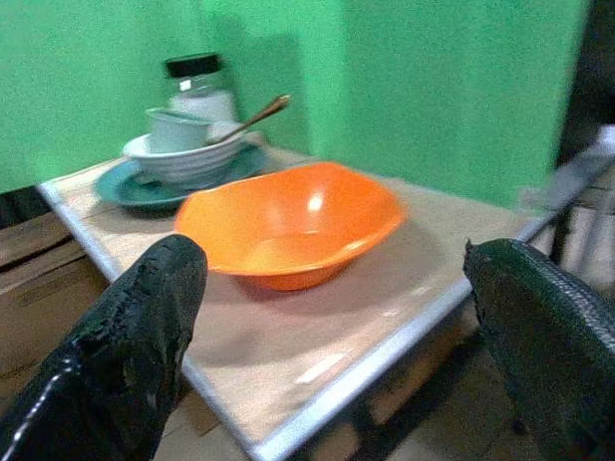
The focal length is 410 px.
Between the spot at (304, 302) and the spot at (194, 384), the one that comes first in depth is the spot at (194, 384).
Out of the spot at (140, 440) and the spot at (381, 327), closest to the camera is the spot at (140, 440).
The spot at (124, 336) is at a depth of 0.063 metres.
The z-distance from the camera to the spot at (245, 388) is 0.246 metres.
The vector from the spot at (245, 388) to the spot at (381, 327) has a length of 0.099 metres.
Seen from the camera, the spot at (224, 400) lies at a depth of 0.240 metres.
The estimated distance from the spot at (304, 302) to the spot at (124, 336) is 0.257 metres.
